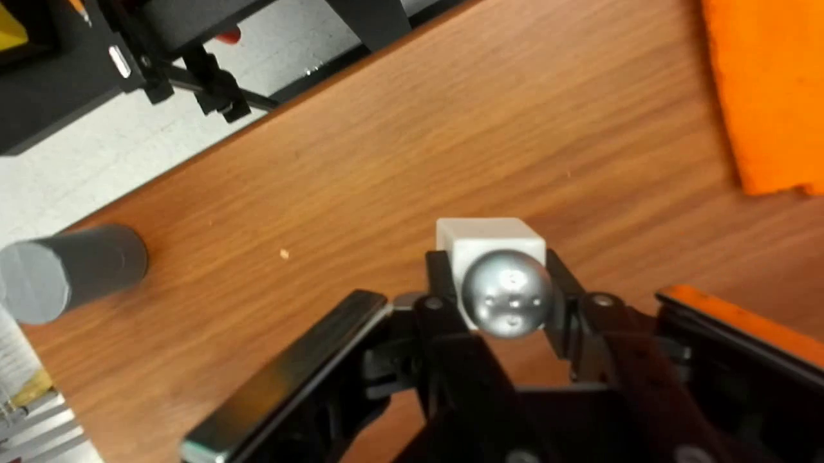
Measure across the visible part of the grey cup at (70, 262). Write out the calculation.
True size: about 3.9 cm
Endpoints: (65, 233), (79, 306)
Size in pixels = sqrt((79 - 65)^2 + (306 - 233)^2) = 74 px
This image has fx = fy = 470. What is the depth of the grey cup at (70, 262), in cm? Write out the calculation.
Distance from the camera = focal length * true size / size in pixels = 470 * 3.9 / 74 = 24.8 cm
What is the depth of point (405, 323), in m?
0.118
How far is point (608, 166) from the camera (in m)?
0.256
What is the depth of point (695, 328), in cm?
11.2
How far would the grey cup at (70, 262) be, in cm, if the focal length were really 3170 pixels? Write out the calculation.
Distance from the camera = focal length * true size / size in pixels = 3170 * 3.9 / 74 = 167.1 cm
